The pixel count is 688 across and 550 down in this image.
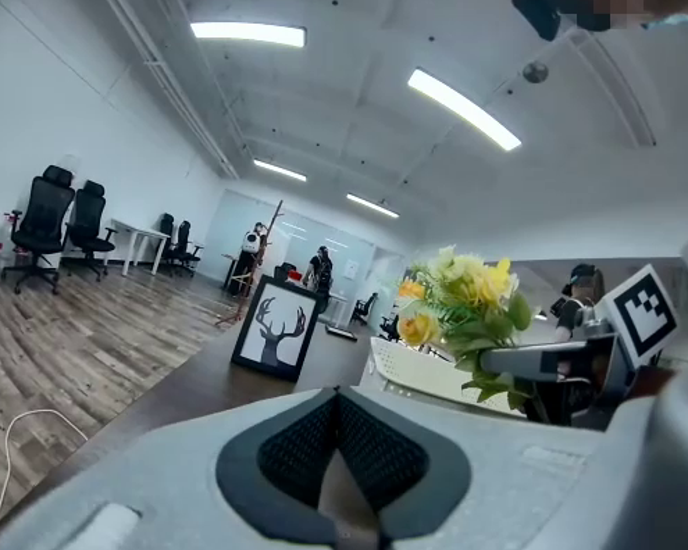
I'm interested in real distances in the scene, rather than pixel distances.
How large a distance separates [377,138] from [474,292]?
13.469 ft

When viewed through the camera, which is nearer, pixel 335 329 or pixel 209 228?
pixel 335 329

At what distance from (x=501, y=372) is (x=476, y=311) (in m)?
0.07

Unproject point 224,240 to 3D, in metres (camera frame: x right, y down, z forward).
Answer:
(-2.891, -0.848, 4.658)

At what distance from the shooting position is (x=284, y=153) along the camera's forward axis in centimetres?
447.9

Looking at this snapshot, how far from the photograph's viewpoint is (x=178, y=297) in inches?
102.15

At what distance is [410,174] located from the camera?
3976 mm

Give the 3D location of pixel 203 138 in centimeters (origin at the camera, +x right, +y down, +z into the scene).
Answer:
(-263.2, -263.9, 314.3)

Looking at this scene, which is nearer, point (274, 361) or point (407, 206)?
point (274, 361)

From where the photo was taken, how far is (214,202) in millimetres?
4799

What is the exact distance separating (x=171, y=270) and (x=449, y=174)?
604.1 cm

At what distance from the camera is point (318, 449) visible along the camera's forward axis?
0.08 metres

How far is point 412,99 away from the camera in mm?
2406

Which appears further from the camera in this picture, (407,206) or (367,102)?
(407,206)

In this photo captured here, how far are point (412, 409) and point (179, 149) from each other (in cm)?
496.0

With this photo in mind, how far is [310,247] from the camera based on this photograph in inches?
199.35

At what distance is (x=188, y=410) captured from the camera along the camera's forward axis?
21.5 centimetres

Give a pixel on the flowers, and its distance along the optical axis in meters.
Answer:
[462,306], 0.205 meters
